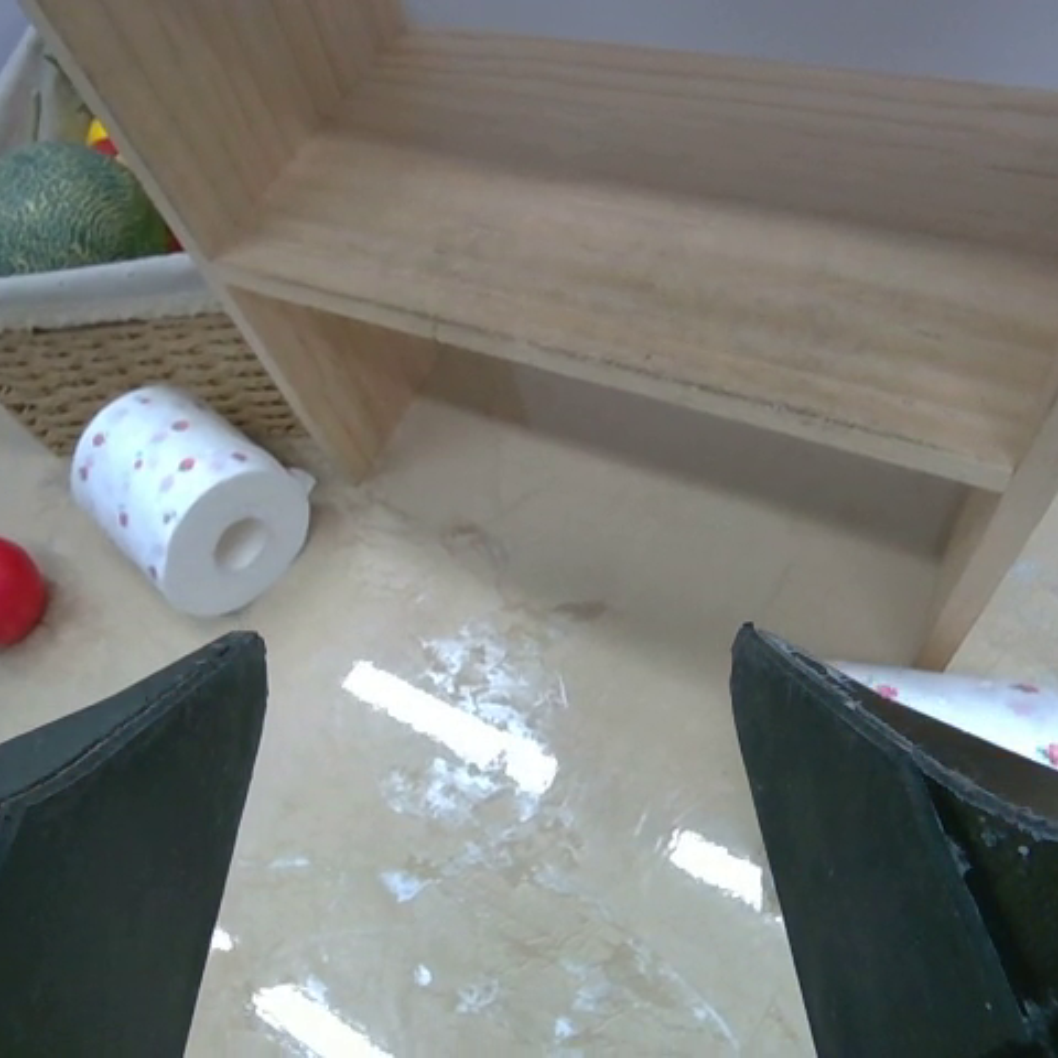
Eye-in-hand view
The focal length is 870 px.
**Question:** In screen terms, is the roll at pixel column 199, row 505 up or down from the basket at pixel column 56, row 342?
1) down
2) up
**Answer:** 1)

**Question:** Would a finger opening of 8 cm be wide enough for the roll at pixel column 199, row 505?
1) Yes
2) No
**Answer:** 2)

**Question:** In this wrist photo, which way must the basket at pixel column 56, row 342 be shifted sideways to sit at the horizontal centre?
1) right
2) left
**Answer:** 1)

